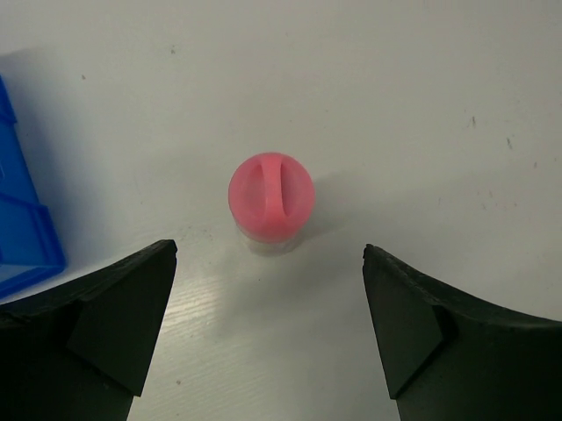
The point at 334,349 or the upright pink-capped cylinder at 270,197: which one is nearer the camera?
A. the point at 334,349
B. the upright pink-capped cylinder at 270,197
B

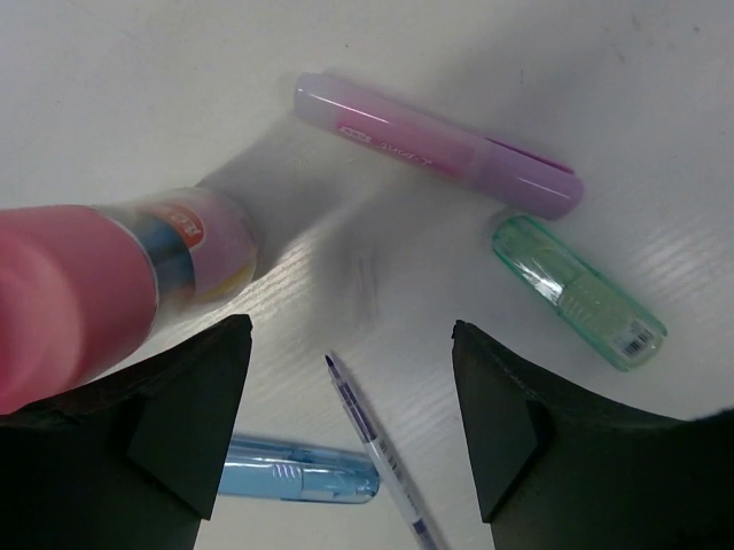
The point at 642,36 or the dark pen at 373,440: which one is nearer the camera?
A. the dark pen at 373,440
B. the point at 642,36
B

